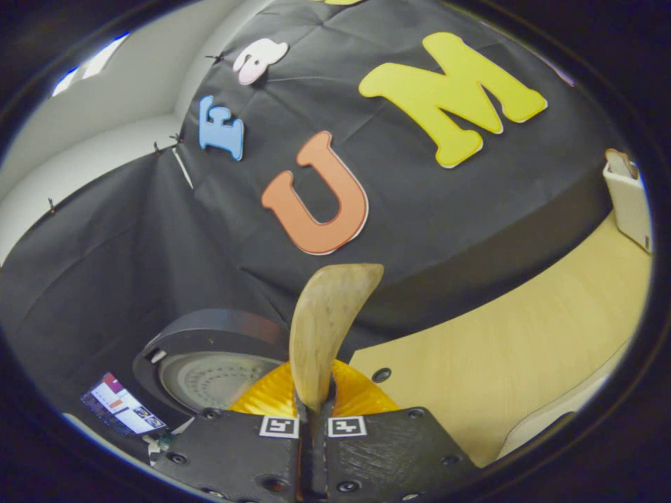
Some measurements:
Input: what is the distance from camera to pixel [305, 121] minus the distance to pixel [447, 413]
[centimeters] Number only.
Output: 28.0
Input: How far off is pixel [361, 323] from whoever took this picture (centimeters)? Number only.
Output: 78.7
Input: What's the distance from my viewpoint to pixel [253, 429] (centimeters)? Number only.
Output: 5.2
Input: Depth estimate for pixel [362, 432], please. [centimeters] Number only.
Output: 5.5
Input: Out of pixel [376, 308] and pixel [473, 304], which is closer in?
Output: pixel [473, 304]
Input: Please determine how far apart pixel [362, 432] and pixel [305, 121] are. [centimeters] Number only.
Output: 70.3
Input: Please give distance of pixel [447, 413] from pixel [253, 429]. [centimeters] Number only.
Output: 40.8
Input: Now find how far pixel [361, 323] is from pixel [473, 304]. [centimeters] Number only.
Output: 39.9
